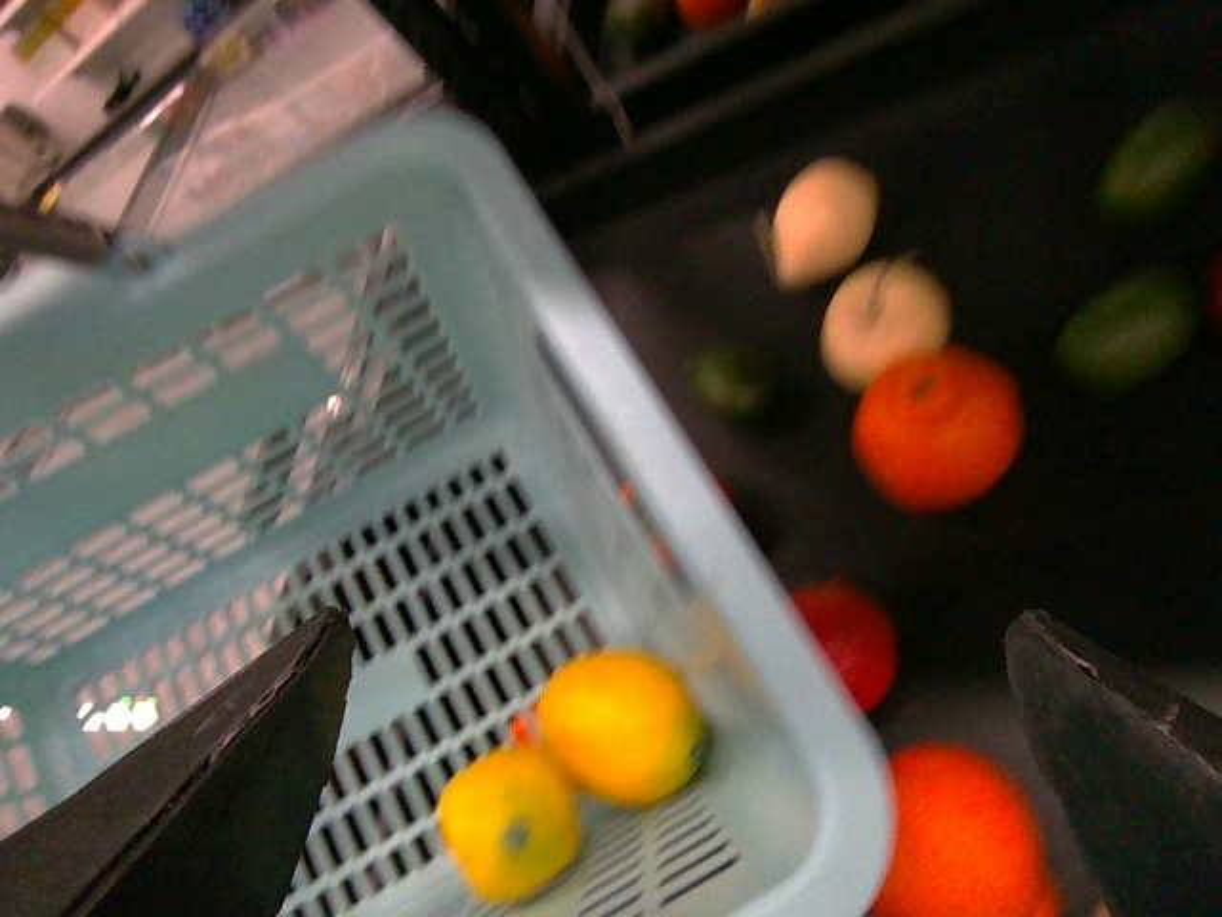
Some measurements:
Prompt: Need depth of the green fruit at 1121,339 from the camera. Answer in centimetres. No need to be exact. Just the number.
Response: 44

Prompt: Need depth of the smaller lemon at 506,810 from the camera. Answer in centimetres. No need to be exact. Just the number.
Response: 31

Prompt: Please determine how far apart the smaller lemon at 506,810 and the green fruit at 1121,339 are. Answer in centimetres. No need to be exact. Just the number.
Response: 43

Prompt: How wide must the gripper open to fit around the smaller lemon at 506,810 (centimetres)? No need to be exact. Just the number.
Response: 5

